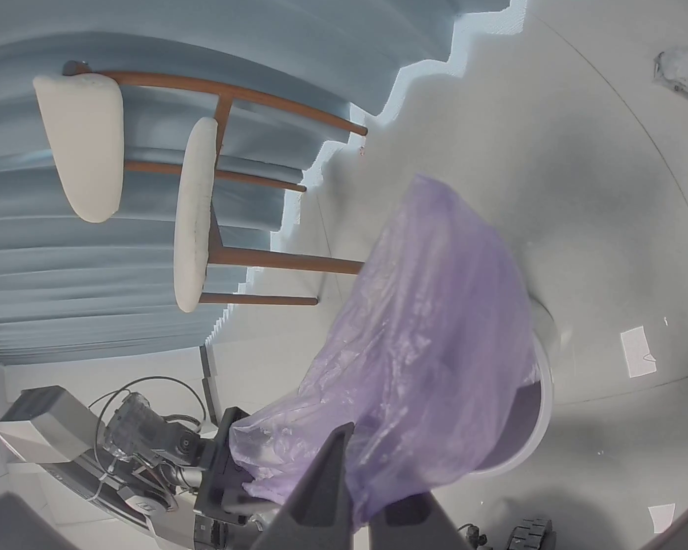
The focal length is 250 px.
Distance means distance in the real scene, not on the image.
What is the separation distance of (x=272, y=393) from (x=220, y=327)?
1.31 m

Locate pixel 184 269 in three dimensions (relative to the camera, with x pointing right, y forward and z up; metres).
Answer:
(-0.248, 0.363, 0.013)

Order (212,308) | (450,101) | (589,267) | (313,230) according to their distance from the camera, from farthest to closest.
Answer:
1. (212,308)
2. (313,230)
3. (450,101)
4. (589,267)

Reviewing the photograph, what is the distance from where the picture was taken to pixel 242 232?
1042 mm

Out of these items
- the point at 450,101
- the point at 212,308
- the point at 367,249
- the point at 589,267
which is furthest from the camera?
the point at 212,308

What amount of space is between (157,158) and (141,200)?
164mm

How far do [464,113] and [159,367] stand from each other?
396.9cm

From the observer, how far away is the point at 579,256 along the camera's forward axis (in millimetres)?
298

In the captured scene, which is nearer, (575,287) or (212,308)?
(575,287)

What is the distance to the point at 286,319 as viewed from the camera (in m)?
1.09

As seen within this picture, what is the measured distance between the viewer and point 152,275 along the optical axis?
1.09 m

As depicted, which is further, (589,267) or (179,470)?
(589,267)

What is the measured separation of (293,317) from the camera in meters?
1.02

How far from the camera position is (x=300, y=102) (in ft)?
1.96

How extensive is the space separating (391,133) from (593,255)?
0.54 metres

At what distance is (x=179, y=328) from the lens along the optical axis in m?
2.13

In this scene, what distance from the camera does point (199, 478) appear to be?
174 mm

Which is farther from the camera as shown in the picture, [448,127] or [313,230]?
[313,230]

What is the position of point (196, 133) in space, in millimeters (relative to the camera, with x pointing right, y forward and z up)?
(-275, 409, 264)

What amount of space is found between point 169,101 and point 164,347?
10.020ft

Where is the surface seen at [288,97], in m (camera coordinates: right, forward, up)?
(-0.147, 0.573, 0.449)

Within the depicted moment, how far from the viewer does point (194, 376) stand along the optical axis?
122.00 inches

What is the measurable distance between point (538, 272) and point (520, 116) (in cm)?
28.9
